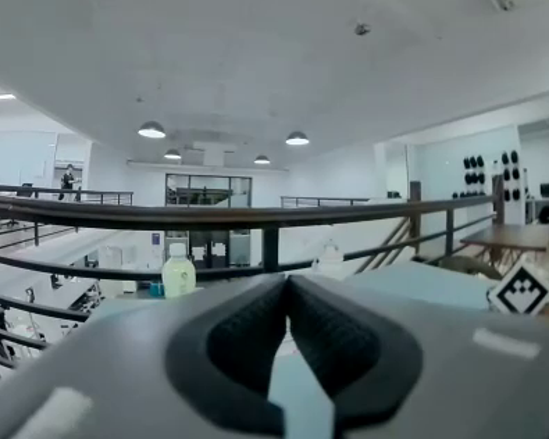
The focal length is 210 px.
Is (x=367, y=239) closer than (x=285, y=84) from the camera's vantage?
Yes

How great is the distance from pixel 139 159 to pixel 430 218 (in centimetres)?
887.8

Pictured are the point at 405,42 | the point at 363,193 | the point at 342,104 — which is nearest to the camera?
the point at 405,42

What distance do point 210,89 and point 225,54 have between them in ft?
4.12

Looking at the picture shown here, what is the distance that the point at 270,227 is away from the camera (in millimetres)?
802

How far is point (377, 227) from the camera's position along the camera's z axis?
129.12 inches

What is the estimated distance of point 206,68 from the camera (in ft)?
11.11

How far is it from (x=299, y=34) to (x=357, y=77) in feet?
5.71

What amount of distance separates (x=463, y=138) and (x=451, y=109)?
210.9 cm

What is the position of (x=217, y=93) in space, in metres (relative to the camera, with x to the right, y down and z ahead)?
(-1.415, -2.948, 4.341)

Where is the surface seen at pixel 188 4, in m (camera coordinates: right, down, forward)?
(-1.270, -2.861, 1.843)

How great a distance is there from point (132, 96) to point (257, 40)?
10.733 feet

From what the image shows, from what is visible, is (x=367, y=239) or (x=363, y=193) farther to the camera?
(x=363, y=193)

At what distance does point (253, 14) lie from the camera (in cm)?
213.7

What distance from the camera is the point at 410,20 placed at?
182.9 centimetres

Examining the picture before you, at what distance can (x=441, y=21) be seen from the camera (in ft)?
5.62

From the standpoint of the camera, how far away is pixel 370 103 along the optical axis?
3700mm

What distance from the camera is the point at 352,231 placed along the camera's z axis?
10.660 ft

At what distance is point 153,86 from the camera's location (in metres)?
3.70

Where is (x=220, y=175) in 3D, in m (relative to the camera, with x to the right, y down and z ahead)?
(-2.007, -1.564, 7.489)

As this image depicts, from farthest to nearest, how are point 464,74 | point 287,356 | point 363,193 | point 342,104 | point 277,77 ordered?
point 363,193
point 342,104
point 277,77
point 464,74
point 287,356

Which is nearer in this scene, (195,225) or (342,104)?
(195,225)

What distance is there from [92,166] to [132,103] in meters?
2.25
